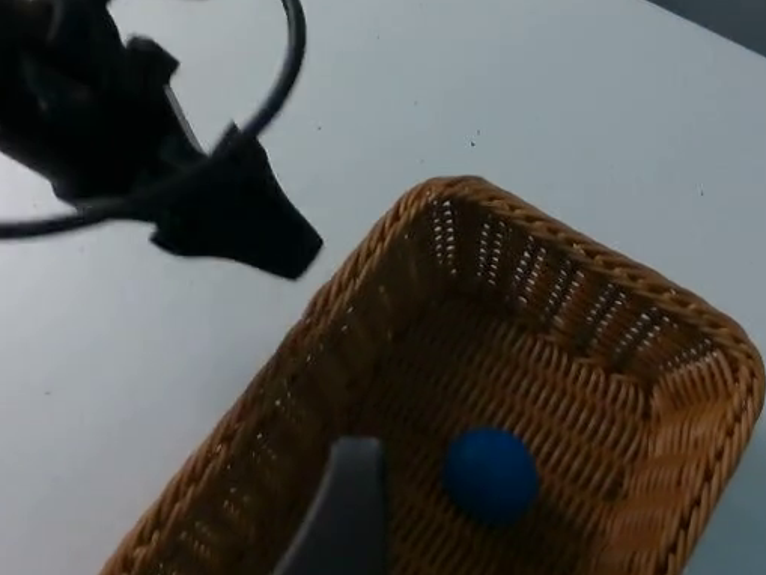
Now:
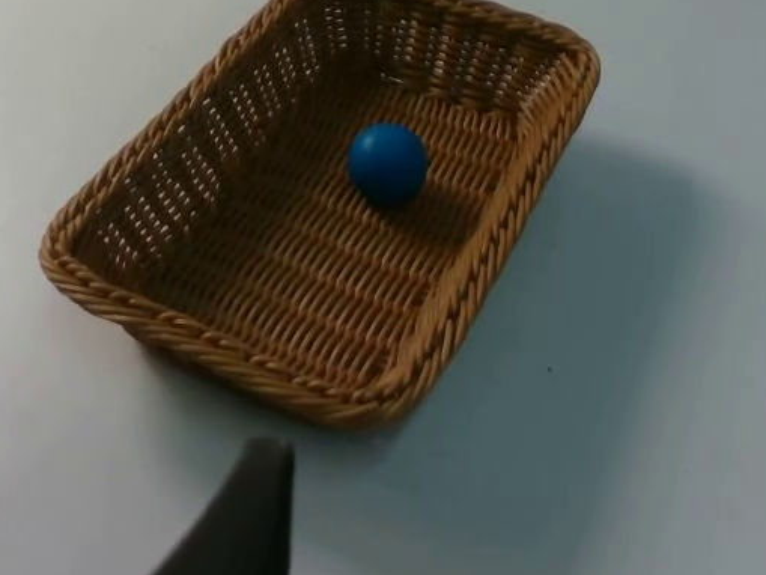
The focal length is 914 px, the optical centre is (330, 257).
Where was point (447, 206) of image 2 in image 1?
[557, 521]
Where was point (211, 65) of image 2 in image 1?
[293, 336]
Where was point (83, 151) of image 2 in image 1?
[148, 381]
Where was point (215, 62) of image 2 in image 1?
[299, 332]
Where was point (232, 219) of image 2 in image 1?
[305, 513]
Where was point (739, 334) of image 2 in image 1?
out of view
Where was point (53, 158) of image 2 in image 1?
[115, 391]
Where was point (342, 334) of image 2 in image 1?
out of view
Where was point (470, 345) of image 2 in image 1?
out of view
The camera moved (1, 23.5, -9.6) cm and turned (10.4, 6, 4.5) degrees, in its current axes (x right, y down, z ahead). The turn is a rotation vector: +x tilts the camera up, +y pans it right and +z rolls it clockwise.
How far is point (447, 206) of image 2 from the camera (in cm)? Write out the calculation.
Match in image 1: (557, 521)
Lens distortion: small
Corrected for the turn = (557, 521) rotated by (-10.4, -6, -4.5) degrees = (497, 688)
Shift in y = 688 - 206 = 482 px
Pixels from centre = 688 - 257 = 431 px
Depth = (focal length * move down - pixels from centre * move ahead) / shift = (914 * 23.5 - 431 * (-9.6)) / 482 = (21479 - (-4137.6)) / 482 = 25616.6 / 482 = 53.1 cm
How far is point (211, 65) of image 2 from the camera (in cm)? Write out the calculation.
Match in image 1: (293, 336)
Lens distortion: small
Corrected for the turn = (293, 336) rotated by (-10.4, -6, -4.5) degrees = (207, 516)
Shift in y = 516 - 65 = 451 px
Pixels from centre = 516 - 257 = 259 px
Depth = (focal length * move down - pixels from centre * move ahead) / shift = (914 * 23.5 - 259 * (-9.6)) / 451 = (21479 - (-2486.4)) / 451 = 23965.4 / 451 = 53.1 cm
